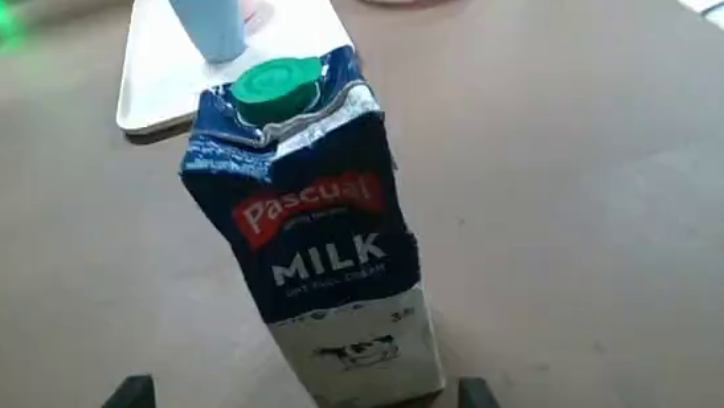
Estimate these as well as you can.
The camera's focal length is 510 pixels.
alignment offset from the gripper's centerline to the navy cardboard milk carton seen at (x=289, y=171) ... left: 0.007 m / up: 0.063 m
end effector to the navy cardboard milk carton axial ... 0.015 m
